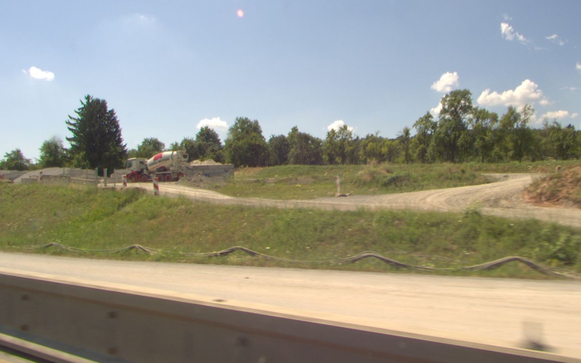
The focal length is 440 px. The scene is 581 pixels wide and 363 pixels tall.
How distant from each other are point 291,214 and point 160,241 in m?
5.58

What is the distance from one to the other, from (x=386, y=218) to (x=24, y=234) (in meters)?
17.7

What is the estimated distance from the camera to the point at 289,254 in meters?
14.8

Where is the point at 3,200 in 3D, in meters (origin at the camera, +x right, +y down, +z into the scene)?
(-20.98, 1.38, 34.08)

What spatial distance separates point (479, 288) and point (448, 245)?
5598mm

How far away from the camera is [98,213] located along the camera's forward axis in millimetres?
25525

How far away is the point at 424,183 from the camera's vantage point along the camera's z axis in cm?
3170

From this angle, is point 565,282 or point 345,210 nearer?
point 565,282

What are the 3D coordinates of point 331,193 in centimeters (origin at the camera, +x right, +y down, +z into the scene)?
(280, 76, 2924)

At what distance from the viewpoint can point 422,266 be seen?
11.9 metres

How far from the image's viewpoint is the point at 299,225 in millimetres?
17224

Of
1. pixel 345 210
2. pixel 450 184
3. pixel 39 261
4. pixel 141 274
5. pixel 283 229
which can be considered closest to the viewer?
pixel 141 274

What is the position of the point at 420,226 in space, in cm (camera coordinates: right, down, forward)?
(456, 153, 1501)

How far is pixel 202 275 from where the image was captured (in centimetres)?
1003

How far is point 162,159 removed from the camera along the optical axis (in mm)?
56420

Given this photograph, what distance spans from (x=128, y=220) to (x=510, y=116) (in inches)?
2426

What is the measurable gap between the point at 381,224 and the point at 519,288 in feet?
25.7

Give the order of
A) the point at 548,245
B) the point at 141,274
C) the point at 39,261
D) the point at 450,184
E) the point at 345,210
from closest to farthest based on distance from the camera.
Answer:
1. the point at 141,274
2. the point at 548,245
3. the point at 39,261
4. the point at 345,210
5. the point at 450,184

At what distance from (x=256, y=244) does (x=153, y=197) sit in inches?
436

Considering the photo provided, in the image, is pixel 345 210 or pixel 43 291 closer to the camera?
pixel 43 291

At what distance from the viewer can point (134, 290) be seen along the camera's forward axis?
8.31 metres

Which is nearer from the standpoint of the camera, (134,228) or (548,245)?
(548,245)

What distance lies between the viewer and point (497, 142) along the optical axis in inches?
2815
